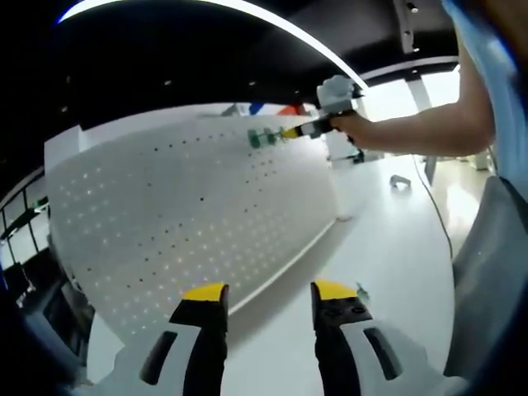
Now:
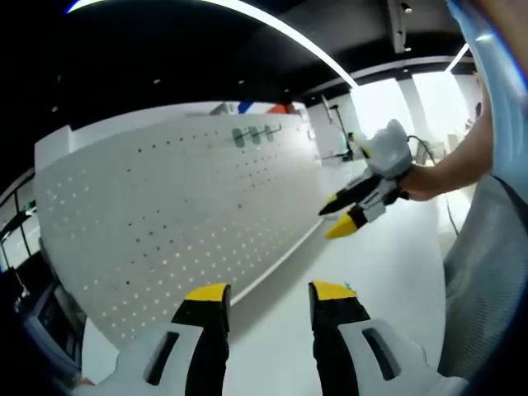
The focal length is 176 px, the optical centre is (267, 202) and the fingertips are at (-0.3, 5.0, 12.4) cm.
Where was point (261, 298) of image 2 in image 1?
[273, 296]
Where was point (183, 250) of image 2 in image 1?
[198, 248]
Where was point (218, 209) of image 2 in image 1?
[231, 209]
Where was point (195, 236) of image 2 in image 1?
[209, 235]
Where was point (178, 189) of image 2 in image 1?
[192, 189]
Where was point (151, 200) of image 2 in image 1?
[166, 200]
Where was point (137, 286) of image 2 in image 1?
[150, 284]
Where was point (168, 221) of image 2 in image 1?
[183, 220]
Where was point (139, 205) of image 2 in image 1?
[153, 204]
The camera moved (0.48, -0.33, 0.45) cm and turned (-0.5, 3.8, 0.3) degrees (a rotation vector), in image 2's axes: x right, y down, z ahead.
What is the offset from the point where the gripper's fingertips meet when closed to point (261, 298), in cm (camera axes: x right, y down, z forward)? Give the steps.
In image 1: (273, 296)
Lens distortion: too large to triangulate
Depth ≈ 31.9 cm
Right of the camera ≈ -1.2 cm
Down from the camera ≈ 19.5 cm
From the fingertips = (right, down, depth) − fingertips = (-1.2, 19.5, 31.9) − (-0.3, 5.0, 12.4) = (-0.9, 14.5, 19.5) cm
Is that point where the fingertips would close? no
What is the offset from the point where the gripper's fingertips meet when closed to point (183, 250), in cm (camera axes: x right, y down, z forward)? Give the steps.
In image 1: (198, 248)
Lens distortion: too large to triangulate
Depth ≈ 26.2 cm
Right of the camera ≈ -14.0 cm
Down from the camera ≈ 8.1 cm
From the fingertips = (right, down, depth) − fingertips = (-14.0, 8.1, 26.2) − (-0.3, 5.0, 12.4) = (-13.7, 3.1, 13.8) cm
Is that point where the fingertips would close? no
